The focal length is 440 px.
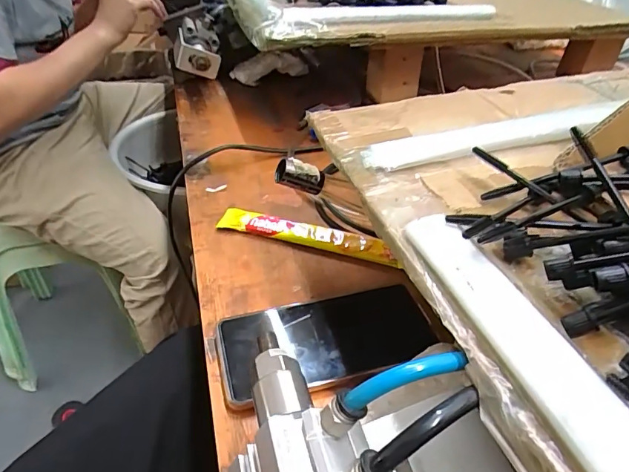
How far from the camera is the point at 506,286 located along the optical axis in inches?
7.76

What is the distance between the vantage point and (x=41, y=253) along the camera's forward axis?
887 millimetres

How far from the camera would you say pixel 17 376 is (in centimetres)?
107.0

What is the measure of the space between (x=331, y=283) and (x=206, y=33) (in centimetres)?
49.5

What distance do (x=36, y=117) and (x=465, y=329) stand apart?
885 mm

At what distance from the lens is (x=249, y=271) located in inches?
16.01

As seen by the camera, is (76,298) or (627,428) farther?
(76,298)

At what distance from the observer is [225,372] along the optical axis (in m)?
0.32

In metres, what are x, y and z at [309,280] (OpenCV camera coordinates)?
(-0.004, 0.040, 0.396)

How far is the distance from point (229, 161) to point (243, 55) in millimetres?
286

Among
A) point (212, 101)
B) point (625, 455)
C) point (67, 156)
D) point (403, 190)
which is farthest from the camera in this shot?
point (67, 156)

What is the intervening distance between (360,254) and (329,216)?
6.9 centimetres

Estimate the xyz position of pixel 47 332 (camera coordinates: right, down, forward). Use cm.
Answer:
(-84.2, 30.3, 139.5)

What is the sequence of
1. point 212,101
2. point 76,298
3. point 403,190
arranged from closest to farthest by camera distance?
point 403,190
point 212,101
point 76,298

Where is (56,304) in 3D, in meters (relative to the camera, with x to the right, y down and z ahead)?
(-0.821, 0.219, 1.407)

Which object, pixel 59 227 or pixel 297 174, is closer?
pixel 297 174

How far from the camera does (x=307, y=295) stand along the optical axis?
0.38 meters

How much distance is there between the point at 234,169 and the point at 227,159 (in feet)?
0.05

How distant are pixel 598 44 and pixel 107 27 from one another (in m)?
0.79

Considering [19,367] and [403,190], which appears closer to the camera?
[403,190]

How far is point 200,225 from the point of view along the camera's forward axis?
451 mm

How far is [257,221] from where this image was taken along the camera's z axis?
443 millimetres

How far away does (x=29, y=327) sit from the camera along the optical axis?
4.511 feet
